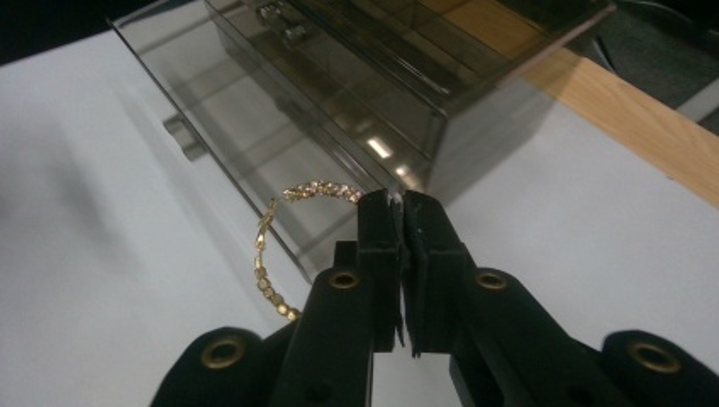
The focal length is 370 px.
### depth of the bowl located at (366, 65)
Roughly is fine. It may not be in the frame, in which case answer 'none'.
none

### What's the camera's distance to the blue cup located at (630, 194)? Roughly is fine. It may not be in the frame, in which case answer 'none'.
none

### Where in the image can you see the open drawer? It may not be in the frame, in which case answer 'none'.
(255, 144)

